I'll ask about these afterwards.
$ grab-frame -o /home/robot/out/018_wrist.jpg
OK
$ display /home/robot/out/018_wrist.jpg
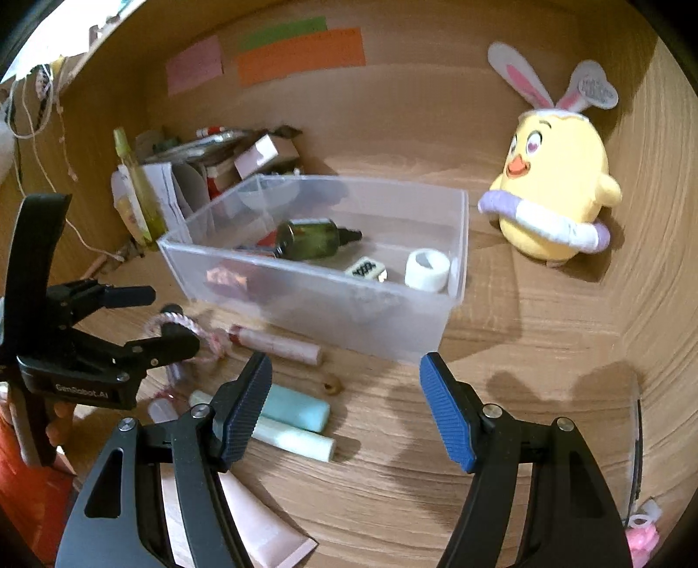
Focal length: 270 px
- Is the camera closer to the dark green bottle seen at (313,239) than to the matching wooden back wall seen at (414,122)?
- yes
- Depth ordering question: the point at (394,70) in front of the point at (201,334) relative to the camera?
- no
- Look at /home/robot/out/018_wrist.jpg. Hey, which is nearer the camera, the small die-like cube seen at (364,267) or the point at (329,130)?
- the small die-like cube seen at (364,267)
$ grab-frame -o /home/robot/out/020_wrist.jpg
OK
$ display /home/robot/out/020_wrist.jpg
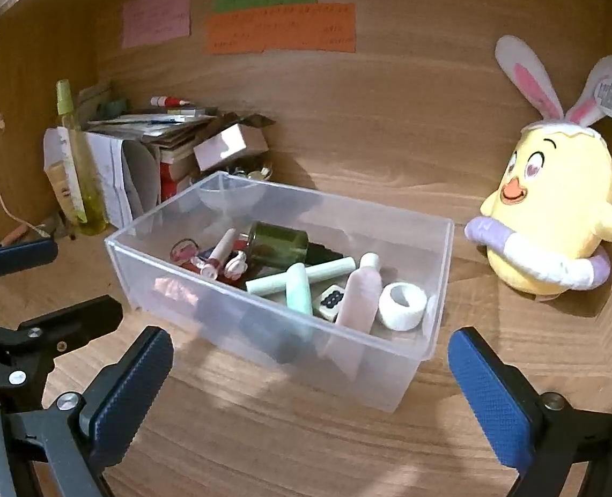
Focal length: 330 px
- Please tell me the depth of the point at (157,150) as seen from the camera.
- 372 mm
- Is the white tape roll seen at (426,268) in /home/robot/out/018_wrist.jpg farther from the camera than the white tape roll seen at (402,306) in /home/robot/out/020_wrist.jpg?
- no
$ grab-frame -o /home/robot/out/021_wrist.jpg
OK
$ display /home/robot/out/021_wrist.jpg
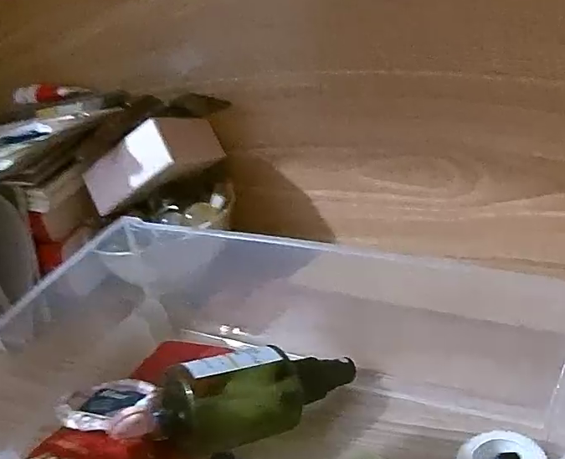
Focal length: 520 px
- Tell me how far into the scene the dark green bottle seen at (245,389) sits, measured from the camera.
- 206 mm
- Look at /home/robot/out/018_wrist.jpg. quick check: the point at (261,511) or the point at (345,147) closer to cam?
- the point at (261,511)
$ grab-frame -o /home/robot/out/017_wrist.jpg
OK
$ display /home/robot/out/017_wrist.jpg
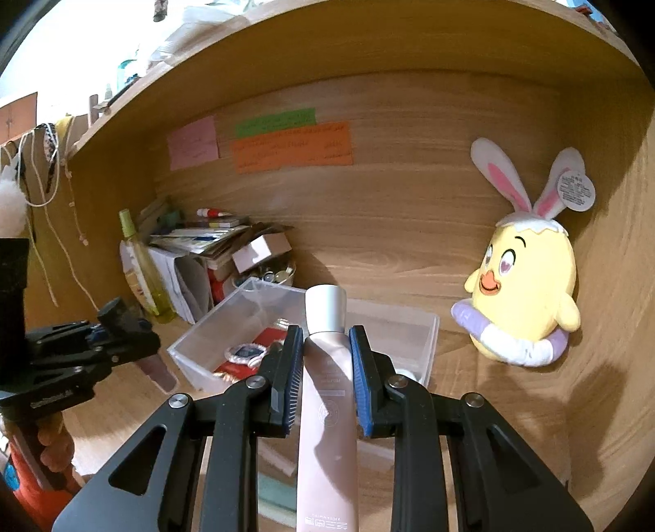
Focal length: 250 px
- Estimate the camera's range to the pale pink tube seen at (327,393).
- 99 mm
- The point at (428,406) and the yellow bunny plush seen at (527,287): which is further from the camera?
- the yellow bunny plush seen at (527,287)
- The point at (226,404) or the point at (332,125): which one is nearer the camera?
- the point at (226,404)
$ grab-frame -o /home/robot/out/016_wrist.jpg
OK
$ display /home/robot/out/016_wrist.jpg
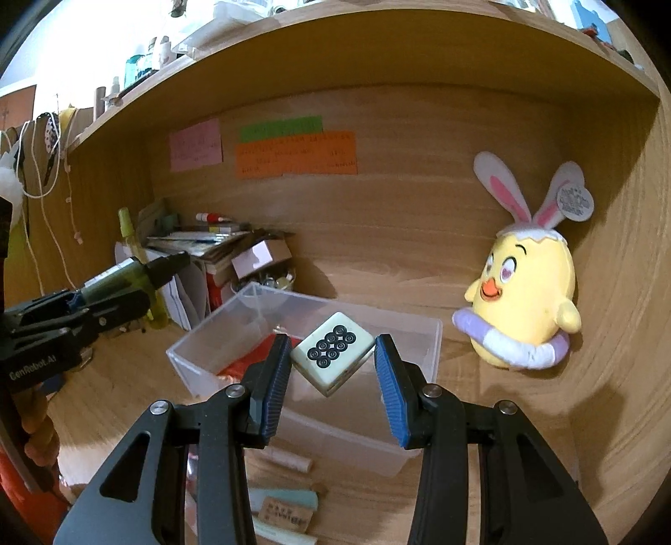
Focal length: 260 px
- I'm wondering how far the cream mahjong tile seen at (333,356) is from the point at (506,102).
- 380 mm
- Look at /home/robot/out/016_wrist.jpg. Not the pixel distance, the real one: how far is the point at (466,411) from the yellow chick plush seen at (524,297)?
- 214 mm
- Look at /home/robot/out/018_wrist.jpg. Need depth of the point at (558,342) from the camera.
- 173 mm
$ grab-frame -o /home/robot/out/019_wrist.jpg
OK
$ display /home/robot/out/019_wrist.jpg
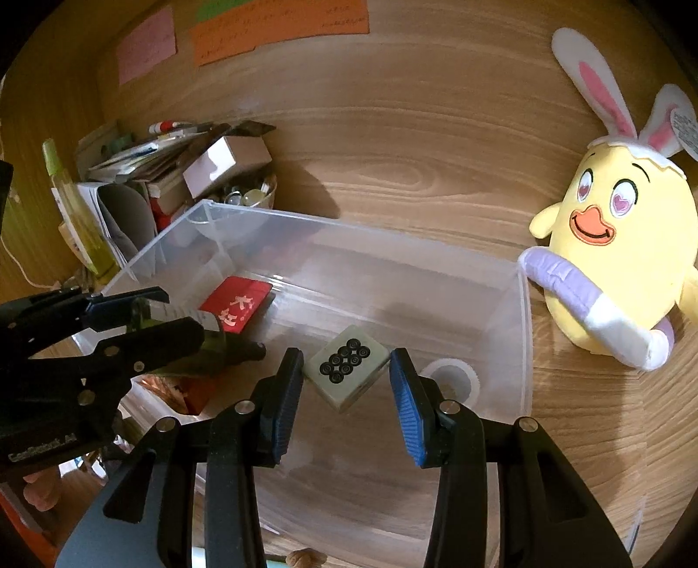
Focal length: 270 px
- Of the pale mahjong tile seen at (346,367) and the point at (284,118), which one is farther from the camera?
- the point at (284,118)
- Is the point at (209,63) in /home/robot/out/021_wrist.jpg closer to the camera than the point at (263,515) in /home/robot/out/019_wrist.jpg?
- no
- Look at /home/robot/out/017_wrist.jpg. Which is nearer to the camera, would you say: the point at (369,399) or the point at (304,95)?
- the point at (369,399)
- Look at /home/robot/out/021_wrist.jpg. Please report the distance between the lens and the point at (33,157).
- 303 mm
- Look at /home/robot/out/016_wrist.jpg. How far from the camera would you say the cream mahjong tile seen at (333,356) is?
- 110 mm
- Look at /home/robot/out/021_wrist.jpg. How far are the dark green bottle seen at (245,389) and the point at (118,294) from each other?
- 121 mm
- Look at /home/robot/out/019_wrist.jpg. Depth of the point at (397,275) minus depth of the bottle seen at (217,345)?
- 44 mm
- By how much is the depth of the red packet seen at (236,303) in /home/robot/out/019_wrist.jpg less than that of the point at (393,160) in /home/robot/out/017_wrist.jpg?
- 99 mm
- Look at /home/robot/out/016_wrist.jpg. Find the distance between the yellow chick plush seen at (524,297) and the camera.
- 214 mm
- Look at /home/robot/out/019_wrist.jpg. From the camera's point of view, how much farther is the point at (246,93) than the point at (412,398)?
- 141 mm
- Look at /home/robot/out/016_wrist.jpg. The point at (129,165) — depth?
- 393 mm
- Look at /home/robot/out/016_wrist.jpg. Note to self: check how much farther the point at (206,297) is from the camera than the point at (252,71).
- 186 mm
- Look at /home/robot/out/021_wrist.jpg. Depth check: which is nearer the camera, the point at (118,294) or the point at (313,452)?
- the point at (313,452)
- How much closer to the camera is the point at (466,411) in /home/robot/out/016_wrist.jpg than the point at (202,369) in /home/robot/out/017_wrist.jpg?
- 147 mm
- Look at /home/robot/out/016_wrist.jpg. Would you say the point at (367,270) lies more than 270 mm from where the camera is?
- yes
